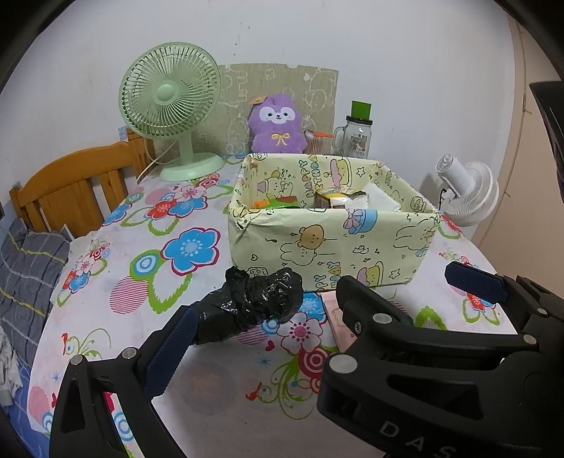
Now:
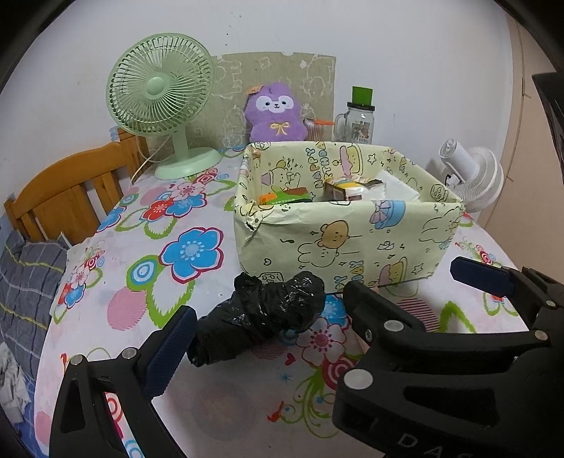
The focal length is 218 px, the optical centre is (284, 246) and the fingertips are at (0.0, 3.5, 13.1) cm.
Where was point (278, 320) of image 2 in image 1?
[260, 308]
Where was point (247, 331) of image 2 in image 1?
[235, 318]
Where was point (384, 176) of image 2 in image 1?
[370, 188]
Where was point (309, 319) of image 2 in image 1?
[288, 310]
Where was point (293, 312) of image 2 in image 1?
[273, 301]
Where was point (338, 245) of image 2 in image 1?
[315, 246]
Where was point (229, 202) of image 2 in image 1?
[227, 206]
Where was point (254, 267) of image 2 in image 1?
[243, 262]
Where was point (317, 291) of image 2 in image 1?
[295, 285]
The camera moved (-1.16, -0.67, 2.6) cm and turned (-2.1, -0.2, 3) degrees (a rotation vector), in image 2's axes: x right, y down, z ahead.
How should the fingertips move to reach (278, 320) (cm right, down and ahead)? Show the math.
Match in image 1: (260, 308)
Lens distortion: too large to triangulate
Estimated depth ~ 14.1 cm
Right of the camera ~ -0.4 cm
Down from the camera ~ 5.0 cm
From the fingertips = (right, down, depth) - fingertips = (-0.4, 5.0, 14.1) - (0.0, 3.5, 13.1) = (-0.4, 1.5, 1.0) cm
If I closed now, would that point be between the fingertips? maybe
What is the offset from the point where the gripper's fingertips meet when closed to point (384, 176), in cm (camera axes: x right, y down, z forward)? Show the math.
Match in image 1: (370, 188)
Lens distortion: too large to triangulate
Estimated depth ~ 24.3 cm
Right of the camera ~ 12.6 cm
Down from the camera ~ -8.8 cm
From the fingertips = (right, down, depth) - fingertips = (12.6, -8.8, 24.3) - (0.0, 3.5, 13.1) = (12.6, -12.3, 11.2) cm
If I closed now, would that point be between the fingertips? no
